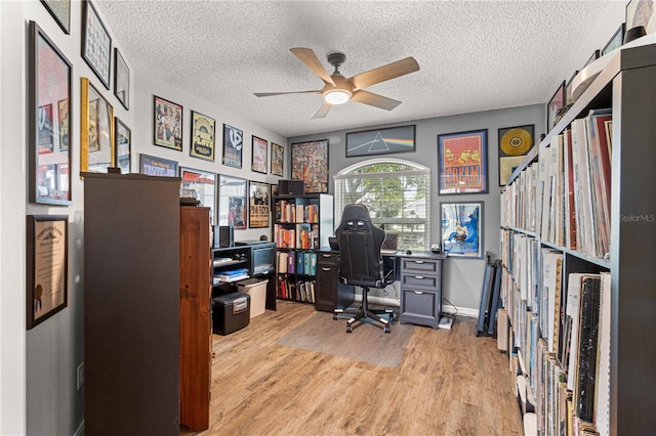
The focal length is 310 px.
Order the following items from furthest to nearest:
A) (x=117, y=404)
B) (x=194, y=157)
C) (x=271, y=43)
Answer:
(x=194, y=157)
(x=271, y=43)
(x=117, y=404)

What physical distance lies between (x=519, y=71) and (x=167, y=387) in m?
3.47

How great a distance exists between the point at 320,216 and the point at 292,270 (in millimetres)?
876

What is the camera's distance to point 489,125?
3738 millimetres

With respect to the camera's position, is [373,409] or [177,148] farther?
[177,148]

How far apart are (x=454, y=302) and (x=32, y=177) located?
4.06m

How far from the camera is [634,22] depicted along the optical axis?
1478 mm

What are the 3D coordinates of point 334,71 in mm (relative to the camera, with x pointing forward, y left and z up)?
(2600, -57, 1252)

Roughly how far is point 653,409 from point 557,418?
1.74 ft

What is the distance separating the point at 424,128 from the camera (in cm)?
407

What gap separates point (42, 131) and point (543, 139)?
2.03 meters

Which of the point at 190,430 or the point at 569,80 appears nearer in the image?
the point at 190,430

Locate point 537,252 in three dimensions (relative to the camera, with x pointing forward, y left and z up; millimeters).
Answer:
(1295, -889, -146)

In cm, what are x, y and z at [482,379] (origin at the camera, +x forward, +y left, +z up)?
(227, -115, -120)

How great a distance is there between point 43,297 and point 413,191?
12.5ft

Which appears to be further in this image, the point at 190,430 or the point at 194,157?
the point at 194,157

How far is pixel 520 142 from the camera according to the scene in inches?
141

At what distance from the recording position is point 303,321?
11.6 ft

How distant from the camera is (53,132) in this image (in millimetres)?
1315

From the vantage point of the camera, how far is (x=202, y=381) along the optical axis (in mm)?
1709

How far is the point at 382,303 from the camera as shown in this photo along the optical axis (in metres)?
4.29

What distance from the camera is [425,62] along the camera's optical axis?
2590mm

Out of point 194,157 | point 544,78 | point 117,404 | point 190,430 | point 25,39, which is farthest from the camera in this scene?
point 194,157
